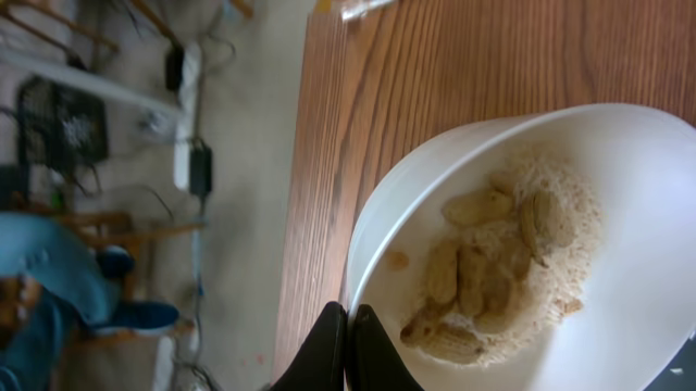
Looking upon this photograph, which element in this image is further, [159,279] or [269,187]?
[159,279]

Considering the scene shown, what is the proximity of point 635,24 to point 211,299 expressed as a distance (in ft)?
5.100

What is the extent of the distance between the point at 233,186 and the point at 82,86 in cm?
70.2

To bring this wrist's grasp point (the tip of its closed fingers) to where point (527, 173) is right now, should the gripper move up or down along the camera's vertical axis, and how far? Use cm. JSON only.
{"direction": "up", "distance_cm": 4.1}

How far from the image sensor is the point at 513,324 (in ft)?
0.413

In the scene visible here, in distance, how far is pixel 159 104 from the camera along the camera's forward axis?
5.147 feet

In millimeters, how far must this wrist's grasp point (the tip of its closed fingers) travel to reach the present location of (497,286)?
61

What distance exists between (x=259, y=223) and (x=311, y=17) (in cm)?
112.6

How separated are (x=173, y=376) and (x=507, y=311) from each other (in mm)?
1783

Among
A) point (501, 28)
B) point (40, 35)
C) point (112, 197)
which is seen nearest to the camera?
point (501, 28)

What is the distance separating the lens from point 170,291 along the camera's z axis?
5.155 ft

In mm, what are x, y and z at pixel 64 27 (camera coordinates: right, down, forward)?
(-1642, -975, 2018)

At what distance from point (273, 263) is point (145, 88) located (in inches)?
44.00

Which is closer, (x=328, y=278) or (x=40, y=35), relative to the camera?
(x=328, y=278)

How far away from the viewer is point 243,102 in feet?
4.926

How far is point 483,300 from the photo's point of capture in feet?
0.411

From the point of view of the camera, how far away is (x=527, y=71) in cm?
29.0

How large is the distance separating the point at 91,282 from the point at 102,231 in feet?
3.071

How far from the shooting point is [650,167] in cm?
10.3

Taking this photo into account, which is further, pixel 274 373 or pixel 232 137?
pixel 232 137

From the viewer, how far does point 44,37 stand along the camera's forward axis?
1977mm

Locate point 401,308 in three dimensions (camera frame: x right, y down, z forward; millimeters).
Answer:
(19, 40, 125)

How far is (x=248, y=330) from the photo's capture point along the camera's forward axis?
1.394 meters

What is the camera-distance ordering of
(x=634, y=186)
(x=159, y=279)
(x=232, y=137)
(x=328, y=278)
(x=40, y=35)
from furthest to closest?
1. (x=40, y=35)
2. (x=159, y=279)
3. (x=232, y=137)
4. (x=328, y=278)
5. (x=634, y=186)

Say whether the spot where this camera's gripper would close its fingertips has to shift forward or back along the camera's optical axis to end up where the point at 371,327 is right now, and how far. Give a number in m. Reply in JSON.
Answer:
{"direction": "back", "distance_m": 0.018}

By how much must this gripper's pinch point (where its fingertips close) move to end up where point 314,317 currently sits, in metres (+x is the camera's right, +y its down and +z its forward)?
(-0.033, 0.088, 0.258)

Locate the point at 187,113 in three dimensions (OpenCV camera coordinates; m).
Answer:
(-0.729, -0.375, 1.588)
